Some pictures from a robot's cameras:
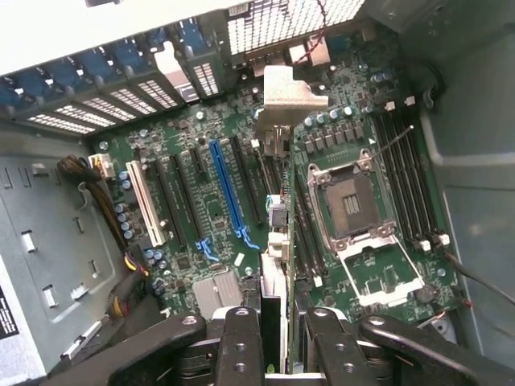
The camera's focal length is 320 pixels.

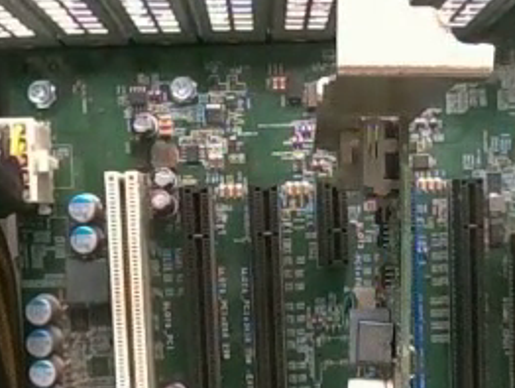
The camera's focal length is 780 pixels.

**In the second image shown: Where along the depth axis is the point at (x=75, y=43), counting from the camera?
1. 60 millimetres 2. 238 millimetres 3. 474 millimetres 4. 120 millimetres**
2. 238 millimetres

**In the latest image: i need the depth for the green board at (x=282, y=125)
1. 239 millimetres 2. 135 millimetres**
1. 239 millimetres

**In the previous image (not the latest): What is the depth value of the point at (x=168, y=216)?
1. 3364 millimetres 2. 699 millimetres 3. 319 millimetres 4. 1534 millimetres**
3. 319 millimetres

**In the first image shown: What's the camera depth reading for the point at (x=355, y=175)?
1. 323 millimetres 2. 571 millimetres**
1. 323 millimetres

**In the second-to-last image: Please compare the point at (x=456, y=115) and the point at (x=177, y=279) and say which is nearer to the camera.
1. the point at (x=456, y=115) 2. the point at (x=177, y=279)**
1. the point at (x=456, y=115)

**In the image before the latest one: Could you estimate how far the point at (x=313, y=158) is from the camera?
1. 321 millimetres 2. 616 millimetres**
1. 321 millimetres

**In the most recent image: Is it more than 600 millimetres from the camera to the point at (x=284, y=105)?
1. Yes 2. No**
2. No

